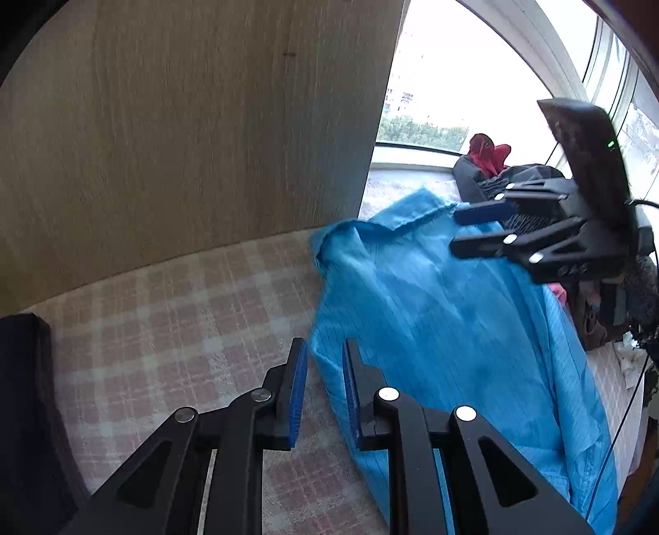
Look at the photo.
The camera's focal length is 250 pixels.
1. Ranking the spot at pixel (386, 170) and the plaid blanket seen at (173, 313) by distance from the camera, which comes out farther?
The more distant is the spot at pixel (386, 170).
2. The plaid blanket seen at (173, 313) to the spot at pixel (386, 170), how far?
Around 12.6 inches.
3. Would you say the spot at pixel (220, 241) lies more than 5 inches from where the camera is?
Yes.
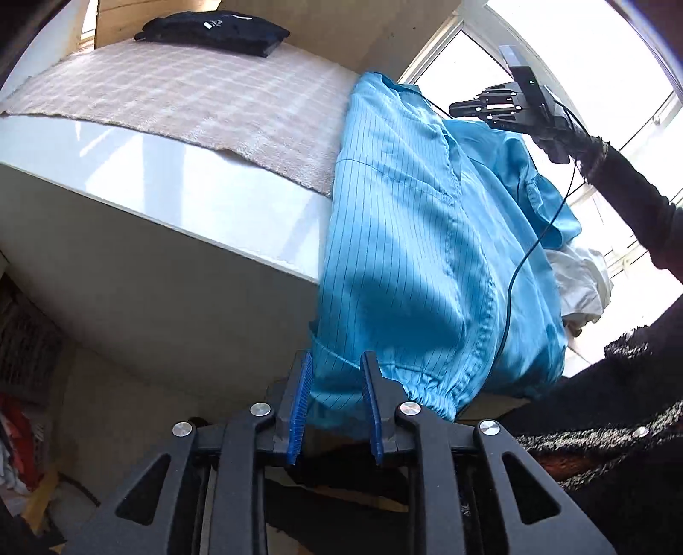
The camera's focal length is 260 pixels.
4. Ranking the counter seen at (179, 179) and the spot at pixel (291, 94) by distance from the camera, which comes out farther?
The more distant is the spot at pixel (291, 94).
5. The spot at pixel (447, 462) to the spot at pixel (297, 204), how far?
Around 6.0 inches.
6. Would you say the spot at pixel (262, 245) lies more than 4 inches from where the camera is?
Yes.
